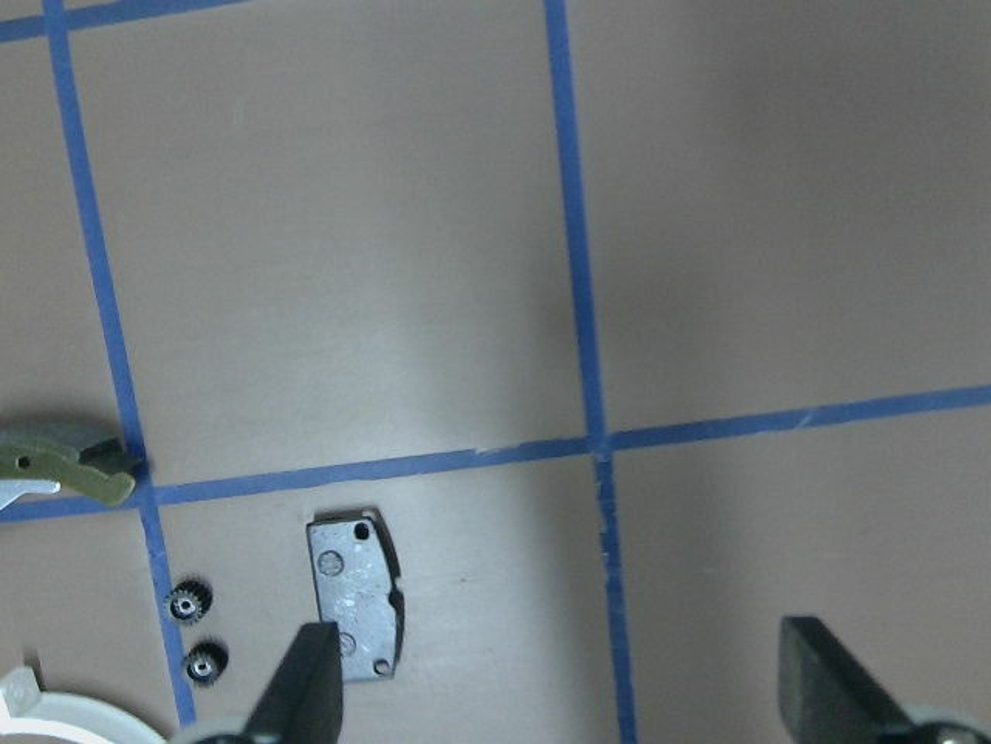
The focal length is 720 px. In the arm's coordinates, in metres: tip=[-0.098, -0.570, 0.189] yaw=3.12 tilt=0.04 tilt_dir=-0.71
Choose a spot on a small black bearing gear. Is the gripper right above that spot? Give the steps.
Small black bearing gear: at (188, 603)
Going straight down, the gripper lands at: (540, 451)
Offset right in the picture ~ -0.189 m
Offset up in the picture ~ -0.080 m
Picture right, in the arm's axes = (cos(yaw), sin(yaw)) = (cos(3.12), sin(3.12)) = (-1.000, 0.022)
Picture up, in the arm's axes = (-sin(yaw), cos(yaw)) = (-0.022, -1.000)
Move = offset right * picture right + offset up * picture up = -0.189 * (-1.000, 0.022) + (-0.080) * (-0.022, -1.000) = (0.191, 0.076) m
Goal = tip + move = (-0.098, -0.570) + (0.191, 0.076) = (0.093, -0.494) m
Distance to move = sqrt(0.191**2 + 0.076**2) = 0.206 m
Lined up (within 0.02 m)? 0.206 >= 0.02, so no
